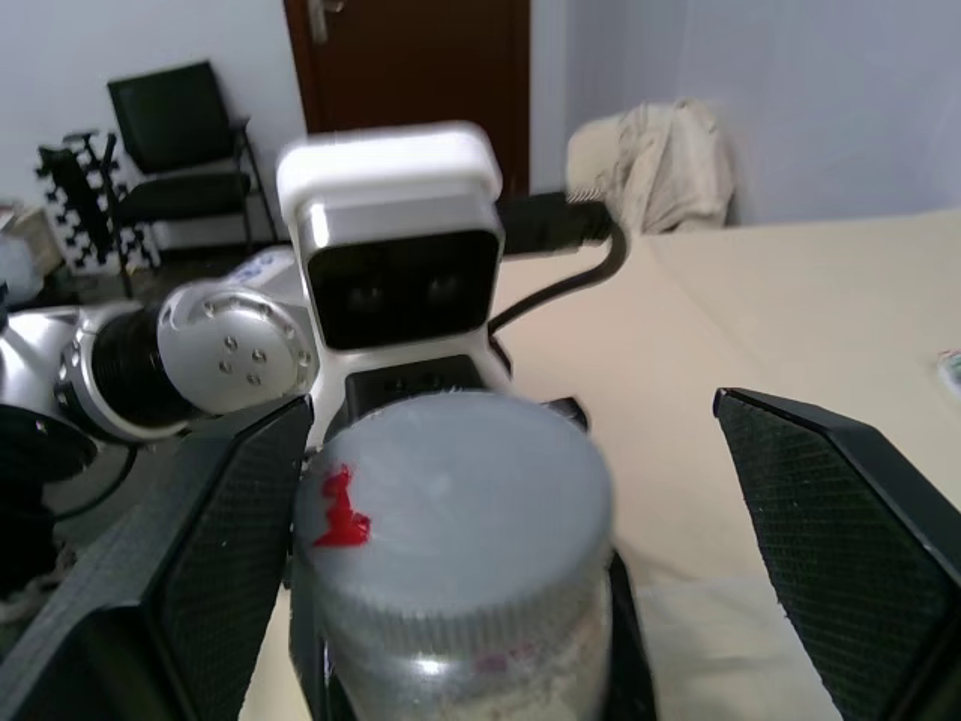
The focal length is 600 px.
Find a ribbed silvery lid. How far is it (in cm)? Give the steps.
Location: (452, 517)
Edge pixels: (296, 521), (611, 521)
Apparent span = 611 - 296 = 315 px
Real span: about 4.4 cm
Distance from the camera = focal length * real span / apparent span = 600 * 4.4 / 315 = 8.4 cm
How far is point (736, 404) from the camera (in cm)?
9.5
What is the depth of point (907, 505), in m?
0.062
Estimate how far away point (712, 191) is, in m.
1.055
